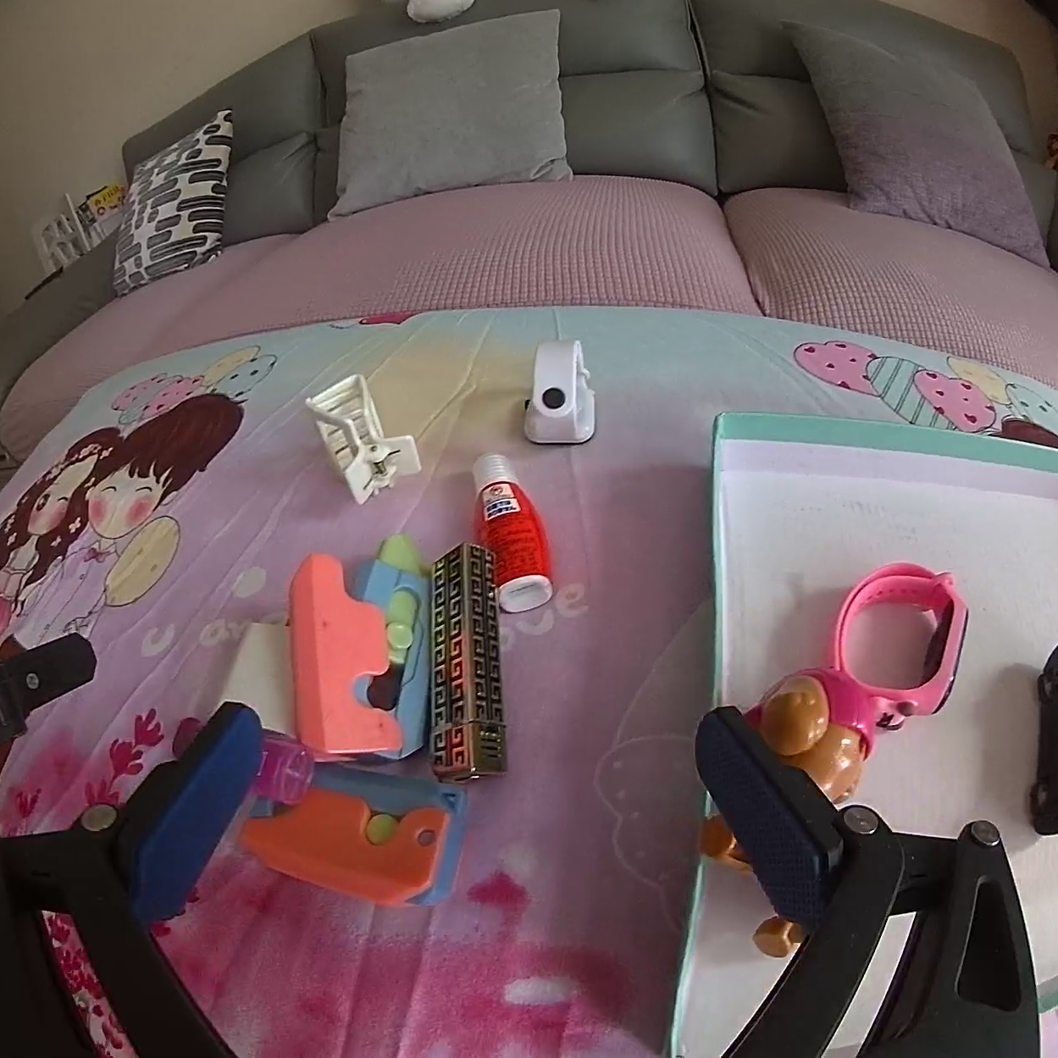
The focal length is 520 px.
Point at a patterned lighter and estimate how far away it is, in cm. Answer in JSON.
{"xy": [470, 661], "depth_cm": 16.2}
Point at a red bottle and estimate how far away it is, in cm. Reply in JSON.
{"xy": [512, 538], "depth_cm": 19.5}
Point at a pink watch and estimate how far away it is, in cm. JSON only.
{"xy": [906, 635], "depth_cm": 13.9}
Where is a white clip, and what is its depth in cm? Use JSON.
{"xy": [360, 445], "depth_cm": 22.3}
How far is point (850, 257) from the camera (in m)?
0.341
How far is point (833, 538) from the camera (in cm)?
17.3
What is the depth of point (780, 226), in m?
0.445
